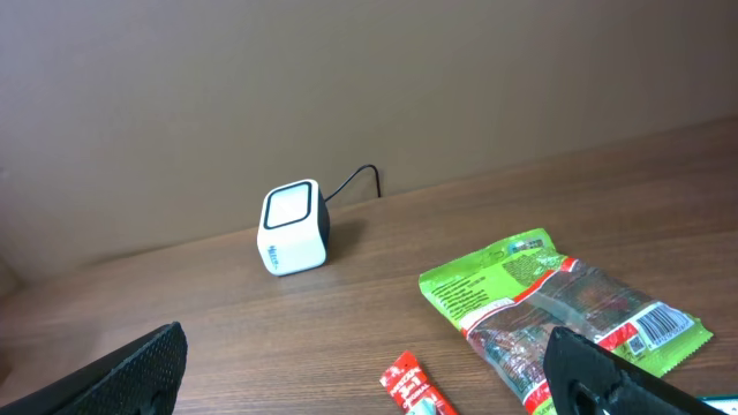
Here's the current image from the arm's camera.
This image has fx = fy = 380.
Compare the depth of pixel <464, 156> and pixel <572, 380>. Which is farther?
pixel <464, 156>
What is the depth value of pixel <92, 291>? Give it in m.
0.688 metres
How far away does pixel <53, 17> sit from the point where this was shot? Give it in m.
0.574 metres
Depth estimate for pixel <277, 315>, please. Give it in m.
0.439 metres
What is the depth separation between pixel <721, 309> and pixel <407, 143>, the farther of the two? Give it in m.
0.330 metres
